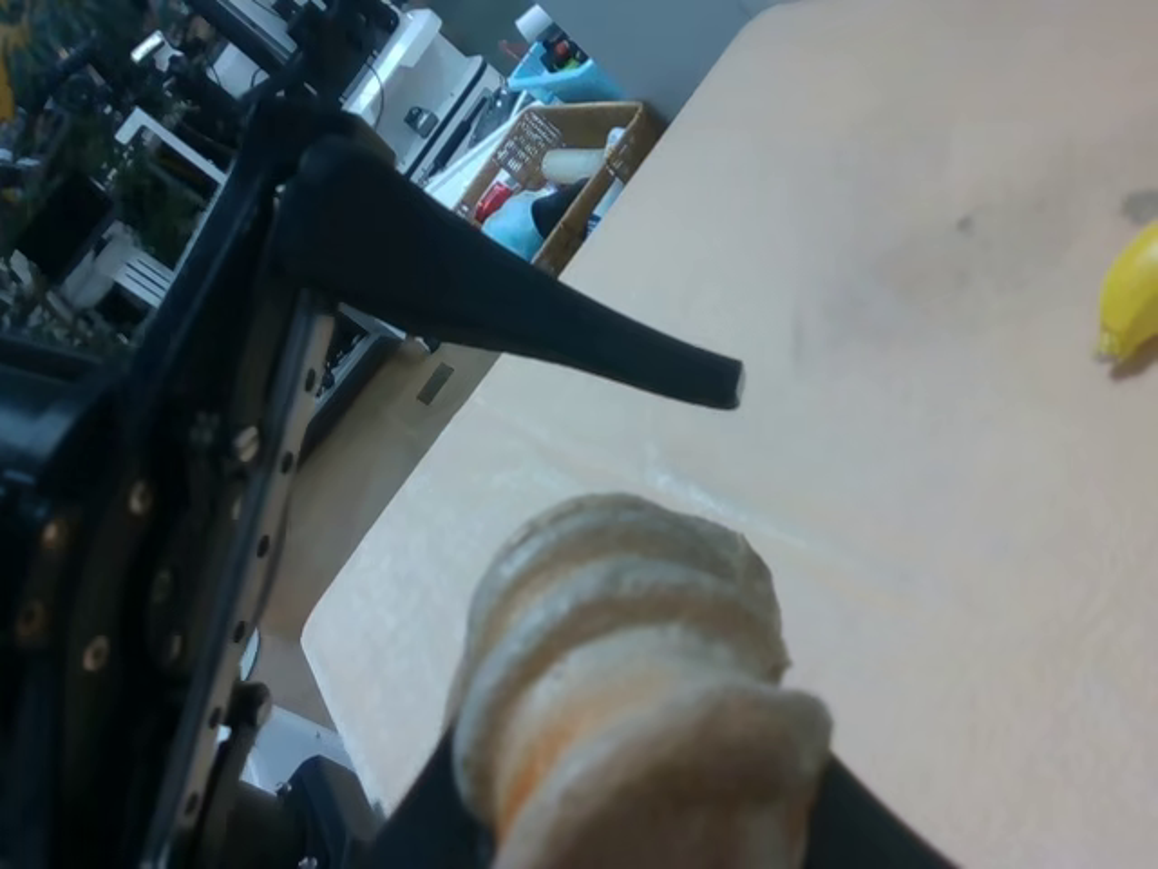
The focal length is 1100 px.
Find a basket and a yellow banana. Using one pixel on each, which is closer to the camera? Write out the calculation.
Basket: at (538, 151), depth ~ 146.6 cm
Yellow banana: at (1131, 292), depth ~ 39.1 cm
Compare the depths: 39.1 < 146.6
Closer: yellow banana
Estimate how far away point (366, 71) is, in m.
2.77
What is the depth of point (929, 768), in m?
0.38
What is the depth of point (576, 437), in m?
0.65
